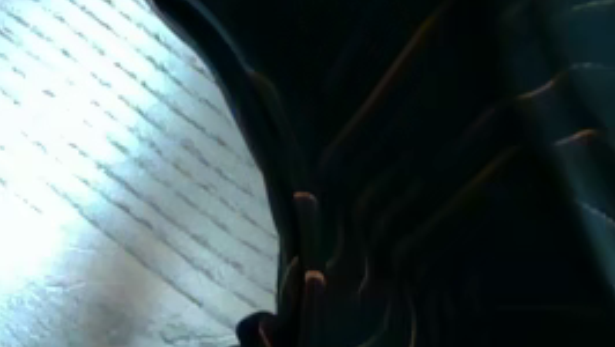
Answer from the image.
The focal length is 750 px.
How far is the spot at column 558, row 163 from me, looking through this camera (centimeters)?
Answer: 19.1 cm
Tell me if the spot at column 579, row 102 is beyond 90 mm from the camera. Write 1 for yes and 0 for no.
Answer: 1
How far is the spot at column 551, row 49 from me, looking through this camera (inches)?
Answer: 7.0 in
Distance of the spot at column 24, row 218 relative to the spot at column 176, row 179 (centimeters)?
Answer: 4.5 cm
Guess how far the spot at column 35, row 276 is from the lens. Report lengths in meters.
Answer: 0.215 m
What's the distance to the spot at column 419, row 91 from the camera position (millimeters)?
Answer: 184 mm
